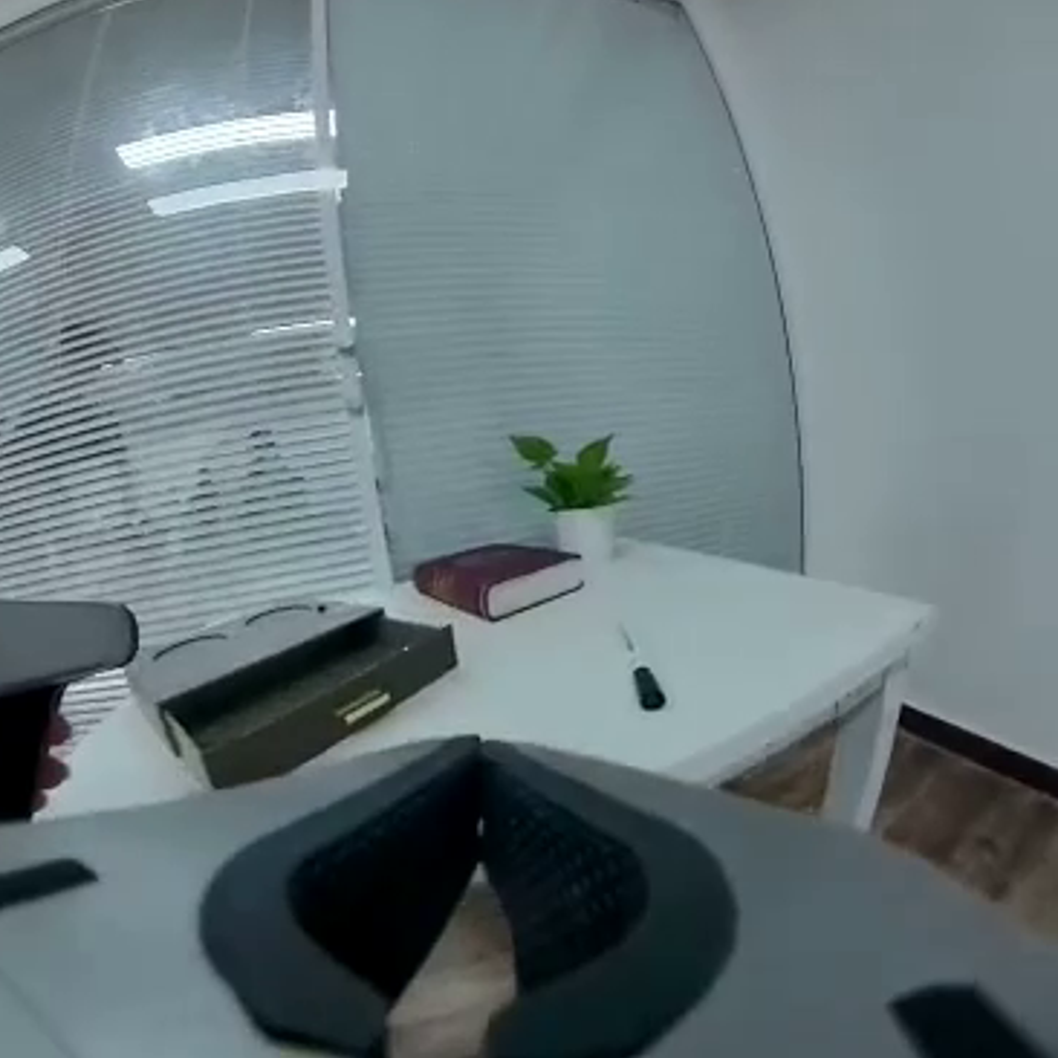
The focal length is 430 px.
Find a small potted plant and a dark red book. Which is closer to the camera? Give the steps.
Small potted plant: pixel (585, 487), depth ≈ 68.6 cm
Dark red book: pixel (489, 582), depth ≈ 51.5 cm
Depths: 51.5 < 68.6
Closer: dark red book
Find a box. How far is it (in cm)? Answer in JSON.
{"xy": [258, 698], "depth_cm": 33.0}
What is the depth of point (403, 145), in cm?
69.8
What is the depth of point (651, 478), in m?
0.920
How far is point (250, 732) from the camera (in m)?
0.241
